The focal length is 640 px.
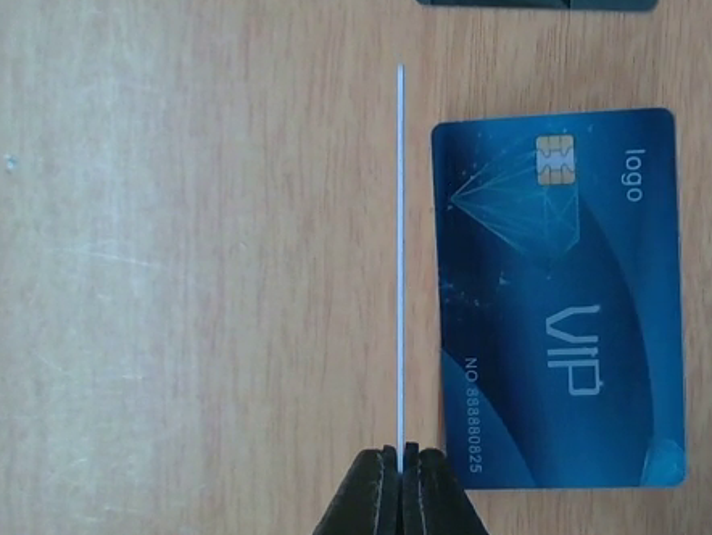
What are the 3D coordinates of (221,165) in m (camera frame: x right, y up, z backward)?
(-0.032, 0.024, -0.153)

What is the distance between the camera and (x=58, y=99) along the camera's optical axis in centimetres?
15.9

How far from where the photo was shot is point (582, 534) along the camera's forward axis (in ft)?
0.472

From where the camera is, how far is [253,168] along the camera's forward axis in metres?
0.151

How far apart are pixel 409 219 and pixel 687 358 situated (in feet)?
0.228

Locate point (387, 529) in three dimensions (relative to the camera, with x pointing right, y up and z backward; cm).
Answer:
(0.4, -2.9, -7.1)

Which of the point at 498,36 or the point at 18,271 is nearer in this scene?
the point at 498,36

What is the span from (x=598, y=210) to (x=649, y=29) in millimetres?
41

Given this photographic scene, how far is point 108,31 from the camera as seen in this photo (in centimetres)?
15.5

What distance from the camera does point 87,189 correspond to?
0.159 meters

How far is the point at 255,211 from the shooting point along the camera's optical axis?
0.152m

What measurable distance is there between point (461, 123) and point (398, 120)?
0.014m

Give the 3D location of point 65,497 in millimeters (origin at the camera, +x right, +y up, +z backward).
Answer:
(-74, -58, -166)

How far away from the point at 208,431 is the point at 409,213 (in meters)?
0.072

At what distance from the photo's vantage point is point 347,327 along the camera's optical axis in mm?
150

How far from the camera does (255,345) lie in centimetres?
15.4

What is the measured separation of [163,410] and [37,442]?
0.116 feet

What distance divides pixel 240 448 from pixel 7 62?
0.112 m

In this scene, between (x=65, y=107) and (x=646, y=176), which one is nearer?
(x=646, y=176)

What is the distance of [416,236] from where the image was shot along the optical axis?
0.478 feet

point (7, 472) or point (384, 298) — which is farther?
point (7, 472)
